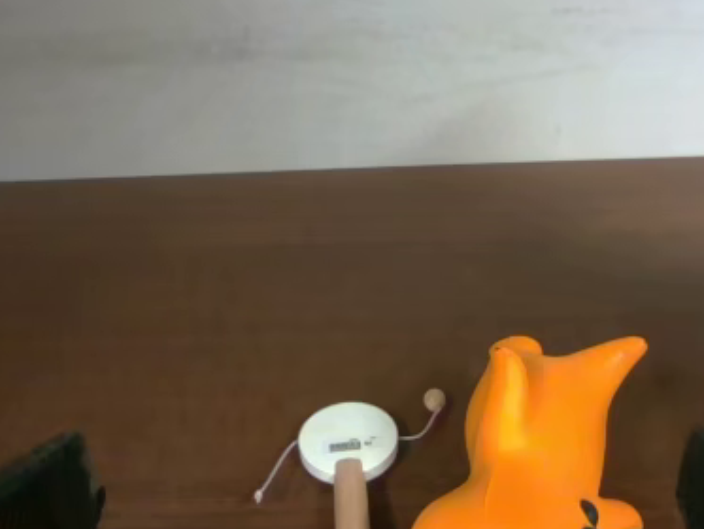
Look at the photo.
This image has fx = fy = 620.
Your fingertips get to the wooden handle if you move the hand 1.7 cm to the left, 14.8 cm down and 10.9 cm forward.
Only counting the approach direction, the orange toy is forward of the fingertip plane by 7.3 cm.
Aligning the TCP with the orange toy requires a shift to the right.
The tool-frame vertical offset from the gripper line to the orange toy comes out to 10.4 cm down.
